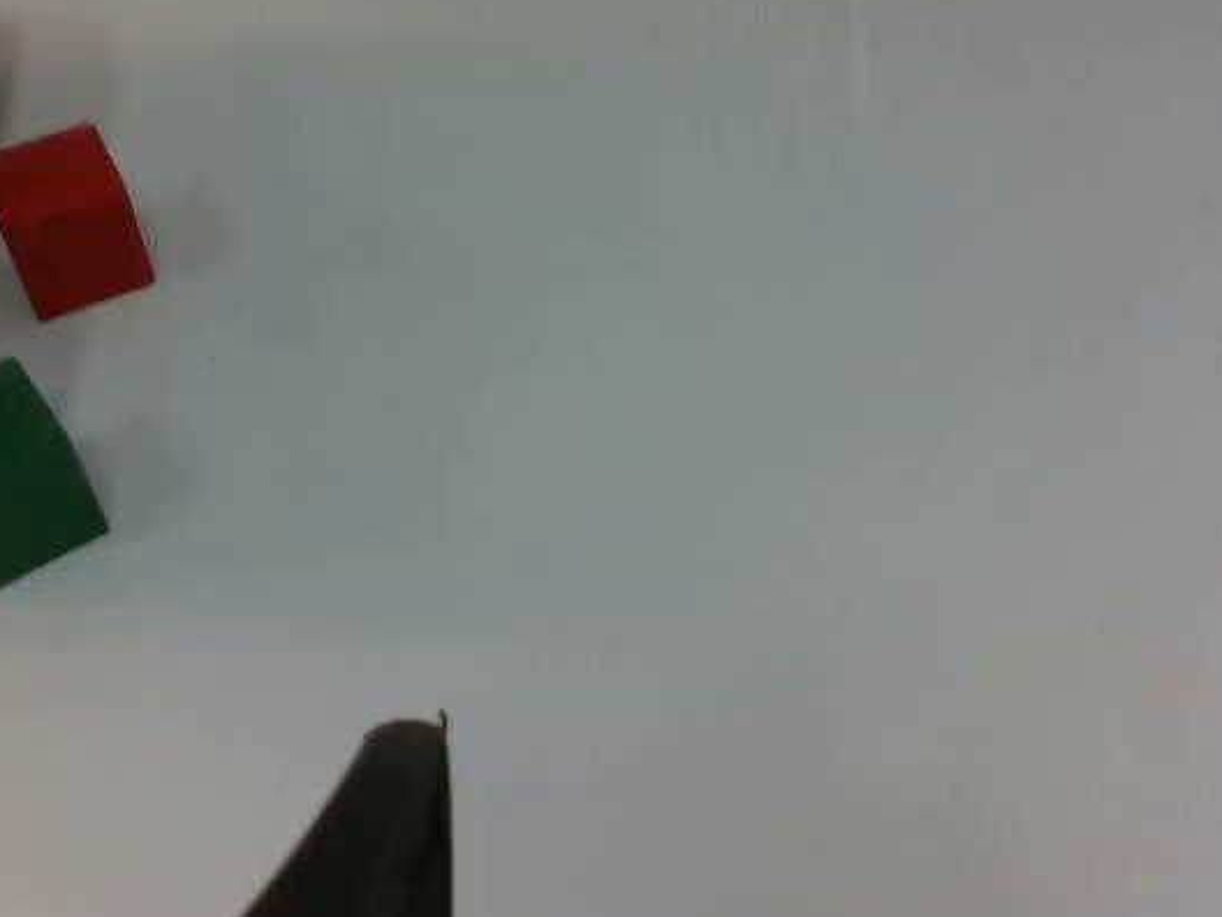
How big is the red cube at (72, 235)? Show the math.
Actual size ~ 6.6 cm
Opposite edges: (35, 141), (99, 300)
Size in the image = sqrt((99 - 35)**2 + (300 - 141)**2) = 171 px
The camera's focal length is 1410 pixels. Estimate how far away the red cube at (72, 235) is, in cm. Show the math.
Distance from the camera = focal length * actual size / size in the image = 1410 * 6.6 / 171 = 54.4 cm
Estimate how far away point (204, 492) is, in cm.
50.7
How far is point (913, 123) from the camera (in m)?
0.629
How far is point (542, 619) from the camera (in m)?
0.467
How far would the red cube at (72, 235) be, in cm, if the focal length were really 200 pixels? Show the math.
Distance from the camera = focal length * actual size / size in the image = 200 * 6.6 / 171 = 7.7 cm
